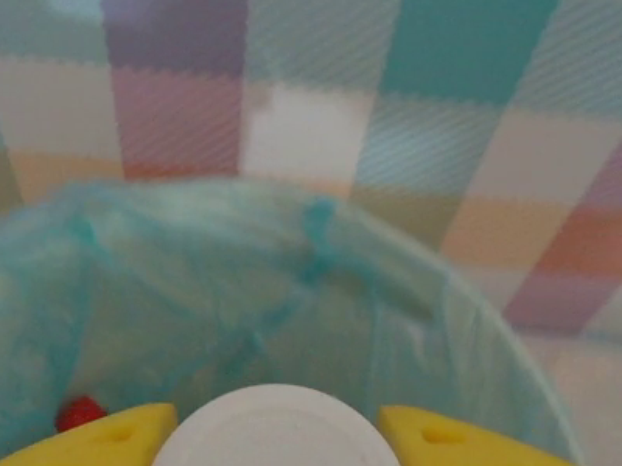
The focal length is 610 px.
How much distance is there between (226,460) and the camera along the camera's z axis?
71 mm

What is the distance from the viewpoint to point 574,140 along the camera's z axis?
1.414ft

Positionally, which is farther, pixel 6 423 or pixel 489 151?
pixel 489 151

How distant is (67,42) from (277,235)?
20.1cm

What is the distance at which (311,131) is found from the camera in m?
0.427

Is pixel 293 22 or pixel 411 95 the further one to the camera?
pixel 411 95

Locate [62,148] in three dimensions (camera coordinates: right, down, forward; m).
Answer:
(-0.185, -0.063, 0.444)

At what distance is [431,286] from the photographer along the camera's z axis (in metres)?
0.265

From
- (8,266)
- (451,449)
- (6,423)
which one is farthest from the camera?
(6,423)

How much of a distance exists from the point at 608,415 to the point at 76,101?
0.521 metres

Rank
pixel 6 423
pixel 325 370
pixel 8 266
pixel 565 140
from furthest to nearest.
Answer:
pixel 565 140 > pixel 325 370 > pixel 6 423 > pixel 8 266

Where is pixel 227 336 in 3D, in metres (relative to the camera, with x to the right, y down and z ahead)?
(-0.047, 0.058, 0.343)

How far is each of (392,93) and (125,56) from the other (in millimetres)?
175

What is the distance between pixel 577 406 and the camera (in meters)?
0.566

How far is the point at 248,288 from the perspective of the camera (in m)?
0.314

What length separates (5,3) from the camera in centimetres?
35.0

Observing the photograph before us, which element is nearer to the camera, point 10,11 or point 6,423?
point 6,423

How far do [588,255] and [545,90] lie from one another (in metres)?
0.193

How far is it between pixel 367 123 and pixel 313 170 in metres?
0.060

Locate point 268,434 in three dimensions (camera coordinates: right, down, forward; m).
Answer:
(-0.005, 0.024, 0.074)

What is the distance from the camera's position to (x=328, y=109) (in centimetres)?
41.2

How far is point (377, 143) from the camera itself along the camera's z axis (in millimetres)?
436

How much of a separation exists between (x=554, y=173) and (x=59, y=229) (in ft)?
1.159
